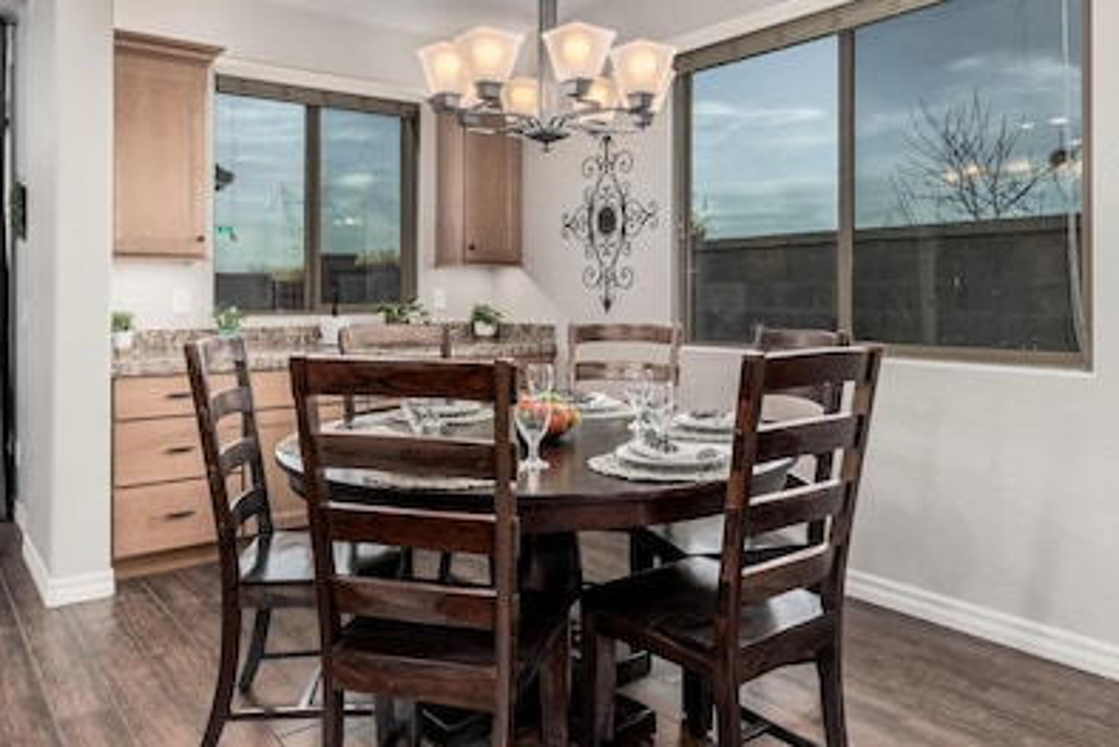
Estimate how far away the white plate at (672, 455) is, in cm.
199.3
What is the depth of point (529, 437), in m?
2.01
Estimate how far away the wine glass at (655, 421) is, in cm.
234.0
